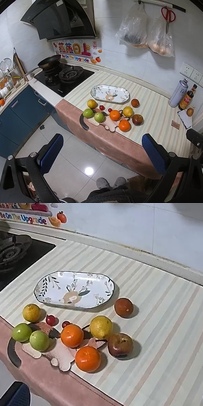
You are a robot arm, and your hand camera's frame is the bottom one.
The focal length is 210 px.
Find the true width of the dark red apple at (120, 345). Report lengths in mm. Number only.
63
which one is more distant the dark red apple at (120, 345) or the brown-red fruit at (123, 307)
brown-red fruit
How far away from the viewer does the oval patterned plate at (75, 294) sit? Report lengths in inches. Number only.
27.1
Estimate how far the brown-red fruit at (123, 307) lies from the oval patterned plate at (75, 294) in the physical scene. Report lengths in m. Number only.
0.193
